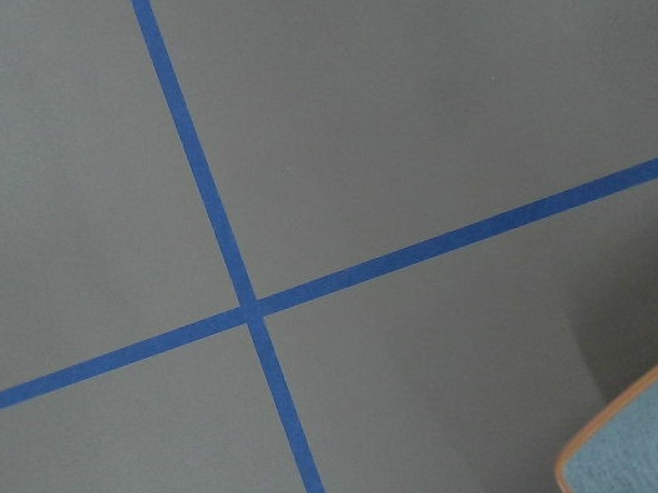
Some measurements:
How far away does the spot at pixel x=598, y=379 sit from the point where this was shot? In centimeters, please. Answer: 32.0 cm
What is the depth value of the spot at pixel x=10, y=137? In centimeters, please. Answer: 33.0 cm
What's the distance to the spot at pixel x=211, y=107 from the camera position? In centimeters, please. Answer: 32.3 cm
